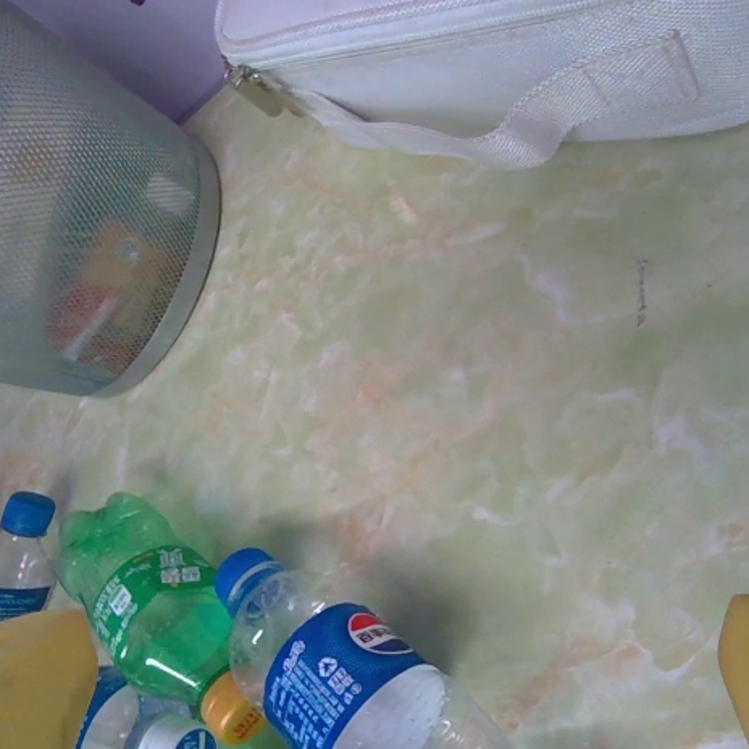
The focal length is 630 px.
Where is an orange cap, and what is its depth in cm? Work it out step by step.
Position in the image: (233, 719)
Edge pixels: (209, 689), (248, 738)
Size in the image = √((248 - 209)² + (738 - 689)²) = 63 px
Actual size ≈ 2.7 cm
Distance = focal length · actual size / size in the image = 630 · 2.7 / 63 = 27.0 cm
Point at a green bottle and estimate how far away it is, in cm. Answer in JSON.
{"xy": [142, 588], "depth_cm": 29.2}
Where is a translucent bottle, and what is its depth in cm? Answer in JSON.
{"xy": [4, 580], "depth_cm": 41.4}
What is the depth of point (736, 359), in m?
0.216
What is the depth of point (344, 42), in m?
0.245
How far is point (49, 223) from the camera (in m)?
0.330
